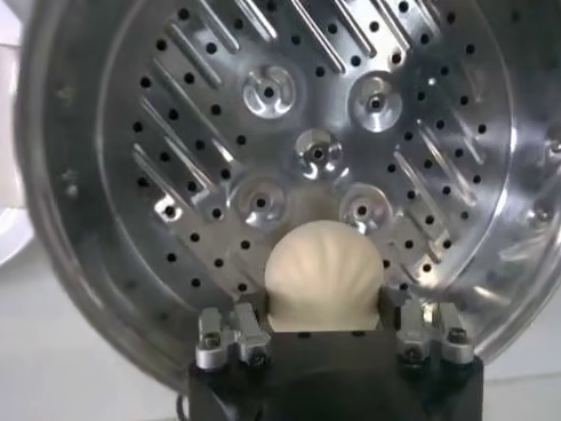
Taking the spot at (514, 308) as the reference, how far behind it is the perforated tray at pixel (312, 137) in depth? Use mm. 43
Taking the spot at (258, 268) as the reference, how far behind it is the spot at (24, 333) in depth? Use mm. 163
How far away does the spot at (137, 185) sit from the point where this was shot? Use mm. 258
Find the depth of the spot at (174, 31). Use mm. 239
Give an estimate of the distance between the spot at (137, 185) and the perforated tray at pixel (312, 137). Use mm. 120
